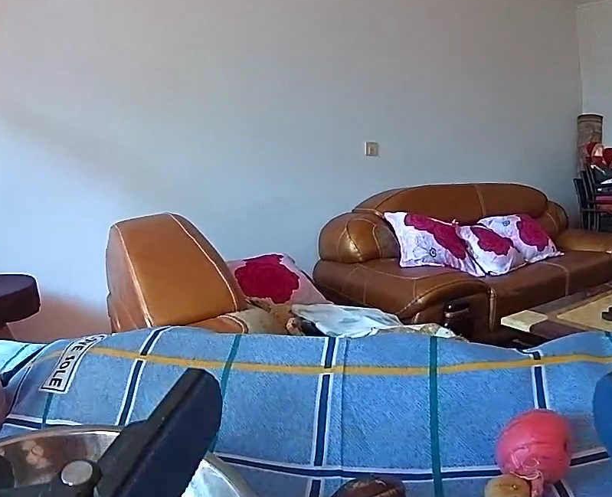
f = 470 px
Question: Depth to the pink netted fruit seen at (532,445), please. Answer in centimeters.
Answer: Roughly 23.4 cm

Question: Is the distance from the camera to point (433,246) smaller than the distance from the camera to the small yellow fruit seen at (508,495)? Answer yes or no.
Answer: No

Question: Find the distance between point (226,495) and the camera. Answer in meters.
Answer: Roughly 0.232 m

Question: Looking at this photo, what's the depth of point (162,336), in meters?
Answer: Roughly 0.394 m

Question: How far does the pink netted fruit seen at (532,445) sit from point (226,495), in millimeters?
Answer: Roughly 177 mm

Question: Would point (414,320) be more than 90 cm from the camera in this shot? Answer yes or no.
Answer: Yes

